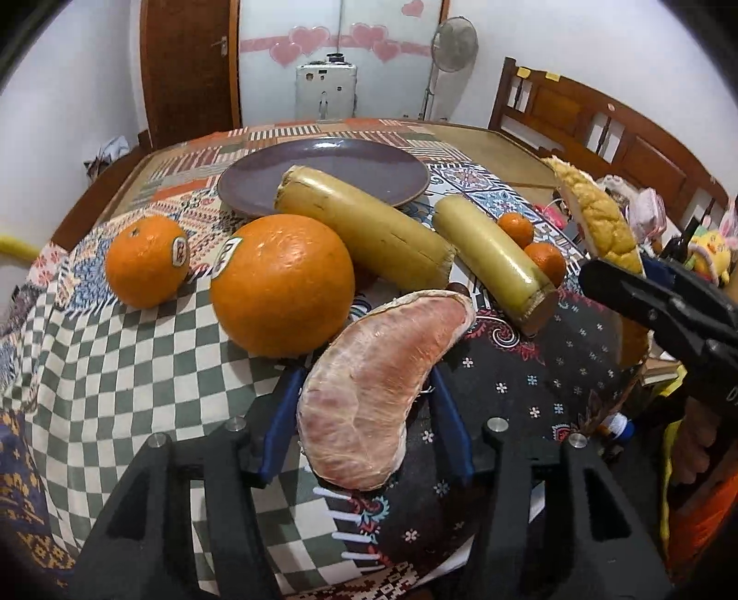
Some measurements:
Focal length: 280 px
Q1. 2.8 cm wide hole, the peeled segment pass or not
A1. nope

Q2. What distance is the peeled segment from the camera at? Round it.
A2. Estimated at 10 cm.

